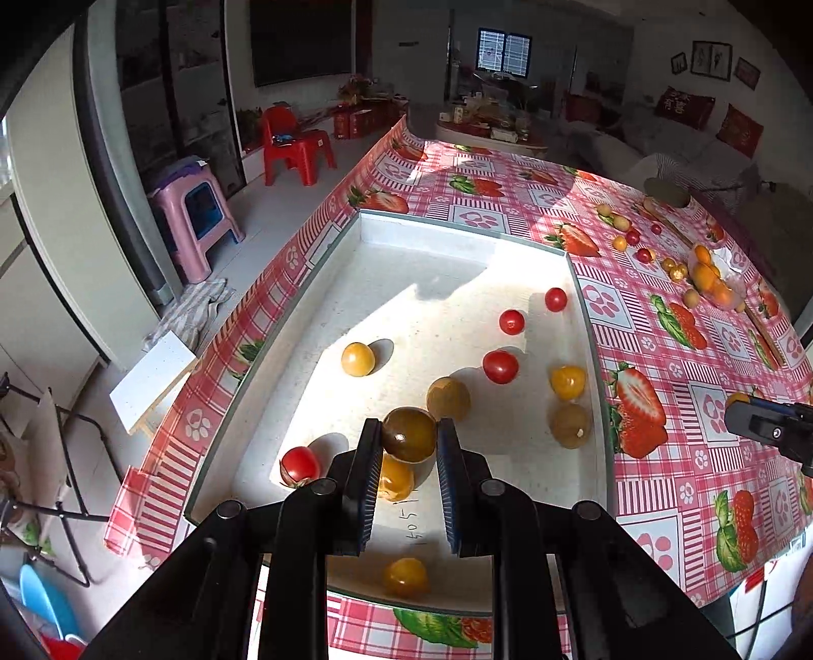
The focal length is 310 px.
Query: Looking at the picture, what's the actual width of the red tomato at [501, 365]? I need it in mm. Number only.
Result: 24
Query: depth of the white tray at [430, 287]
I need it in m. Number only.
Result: 0.262
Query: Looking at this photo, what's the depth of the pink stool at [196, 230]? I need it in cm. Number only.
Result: 105.2
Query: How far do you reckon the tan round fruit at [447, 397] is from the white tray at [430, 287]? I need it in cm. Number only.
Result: 12.1
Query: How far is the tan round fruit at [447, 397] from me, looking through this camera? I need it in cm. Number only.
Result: 17.0
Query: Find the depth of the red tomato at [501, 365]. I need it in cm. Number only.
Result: 19.2
